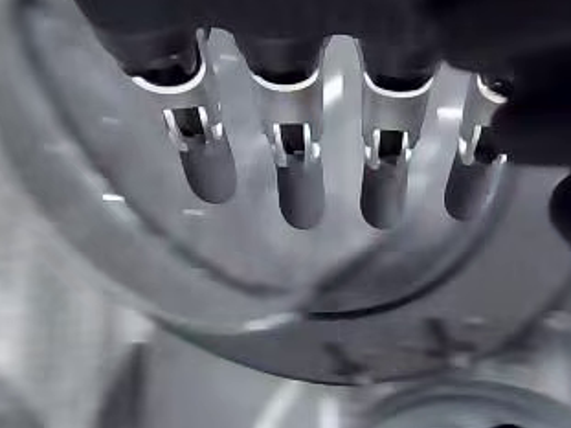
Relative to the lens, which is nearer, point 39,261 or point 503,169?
point 503,169

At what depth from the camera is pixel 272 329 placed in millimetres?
387

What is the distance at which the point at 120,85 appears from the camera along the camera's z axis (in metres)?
0.30

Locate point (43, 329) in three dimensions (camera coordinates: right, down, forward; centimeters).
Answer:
(-26.0, 13.2, 67.6)

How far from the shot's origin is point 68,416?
0.66 metres

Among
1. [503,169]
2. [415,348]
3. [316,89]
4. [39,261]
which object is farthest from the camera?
[39,261]

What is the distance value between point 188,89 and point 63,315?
0.62 metres

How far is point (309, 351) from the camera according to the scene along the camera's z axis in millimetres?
395

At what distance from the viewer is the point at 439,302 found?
323 mm

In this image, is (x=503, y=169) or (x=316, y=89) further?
(x=503, y=169)

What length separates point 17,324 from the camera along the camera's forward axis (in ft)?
2.18

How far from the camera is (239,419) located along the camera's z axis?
526 millimetres

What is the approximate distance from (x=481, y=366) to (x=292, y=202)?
0.798ft

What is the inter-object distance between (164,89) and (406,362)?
0.29m

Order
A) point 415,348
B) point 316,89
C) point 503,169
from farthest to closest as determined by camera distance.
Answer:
point 415,348 → point 503,169 → point 316,89

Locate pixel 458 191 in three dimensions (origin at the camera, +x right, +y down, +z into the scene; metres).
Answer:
(0.062, -0.009, 0.199)

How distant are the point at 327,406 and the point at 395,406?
0.07 m

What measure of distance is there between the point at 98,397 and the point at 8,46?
49.0cm

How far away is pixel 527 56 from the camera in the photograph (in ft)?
0.20

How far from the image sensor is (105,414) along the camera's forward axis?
2.245 ft

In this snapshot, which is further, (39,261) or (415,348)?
(39,261)

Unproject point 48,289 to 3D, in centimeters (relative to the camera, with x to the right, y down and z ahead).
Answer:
(-25.9, 8.9, 69.5)

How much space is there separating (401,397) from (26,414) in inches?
16.92
